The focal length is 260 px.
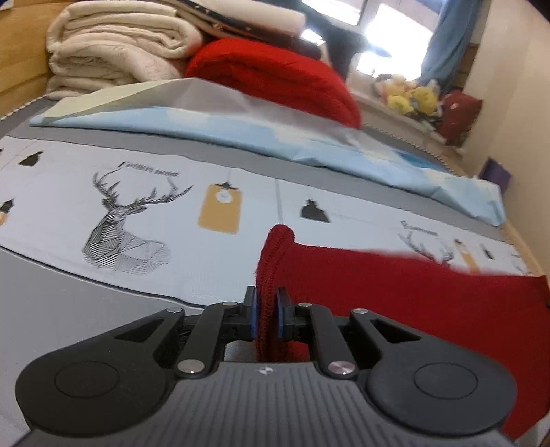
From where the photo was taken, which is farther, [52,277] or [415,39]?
[415,39]

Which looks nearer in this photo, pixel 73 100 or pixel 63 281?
pixel 63 281

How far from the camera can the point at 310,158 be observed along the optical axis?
2.075ft

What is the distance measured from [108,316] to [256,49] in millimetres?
744

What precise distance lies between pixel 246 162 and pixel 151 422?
547mm

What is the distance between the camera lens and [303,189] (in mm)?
533

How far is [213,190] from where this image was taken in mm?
441

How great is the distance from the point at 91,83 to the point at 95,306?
770 mm

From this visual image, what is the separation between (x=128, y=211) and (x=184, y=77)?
1.770ft

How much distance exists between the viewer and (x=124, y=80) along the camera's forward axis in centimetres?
59.8

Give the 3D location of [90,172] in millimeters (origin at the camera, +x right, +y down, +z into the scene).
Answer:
(-332, -107, 388)

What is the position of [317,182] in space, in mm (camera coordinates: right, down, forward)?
(113, -108, 575)

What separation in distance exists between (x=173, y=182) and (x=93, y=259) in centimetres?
20.7

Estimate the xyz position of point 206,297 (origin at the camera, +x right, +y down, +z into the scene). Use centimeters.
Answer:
(-7.1, 7.9, 28.2)

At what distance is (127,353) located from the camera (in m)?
0.060

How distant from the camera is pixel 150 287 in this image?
0.269 meters

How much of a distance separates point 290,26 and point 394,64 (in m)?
1.700

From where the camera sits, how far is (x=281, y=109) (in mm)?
716

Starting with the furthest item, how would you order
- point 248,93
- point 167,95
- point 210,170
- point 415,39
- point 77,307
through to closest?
point 415,39 → point 248,93 → point 167,95 → point 210,170 → point 77,307

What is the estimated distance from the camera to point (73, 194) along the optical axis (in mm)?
335

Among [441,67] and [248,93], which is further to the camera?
[441,67]

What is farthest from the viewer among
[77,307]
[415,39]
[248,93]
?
[415,39]

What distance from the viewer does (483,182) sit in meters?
0.837
